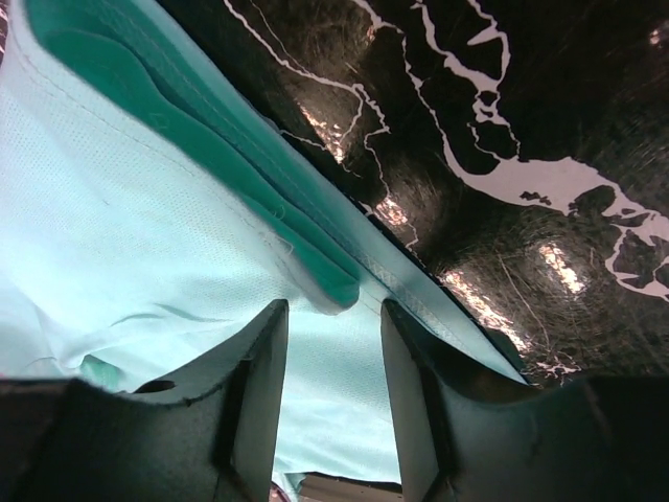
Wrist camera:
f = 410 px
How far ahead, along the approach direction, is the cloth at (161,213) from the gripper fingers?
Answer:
0.8 in
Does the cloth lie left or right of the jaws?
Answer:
Left
